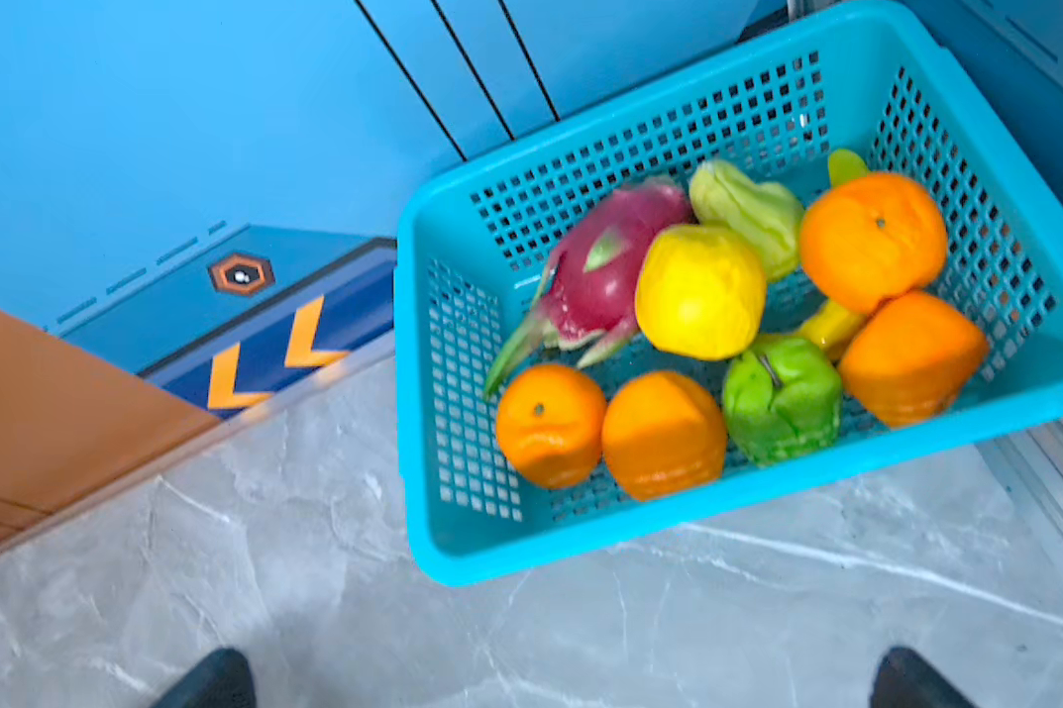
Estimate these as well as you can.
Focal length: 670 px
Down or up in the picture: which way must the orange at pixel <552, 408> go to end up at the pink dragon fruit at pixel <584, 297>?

up

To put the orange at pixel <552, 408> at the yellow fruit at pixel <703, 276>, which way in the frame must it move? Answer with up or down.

up

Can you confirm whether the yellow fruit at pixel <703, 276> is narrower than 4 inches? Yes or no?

yes

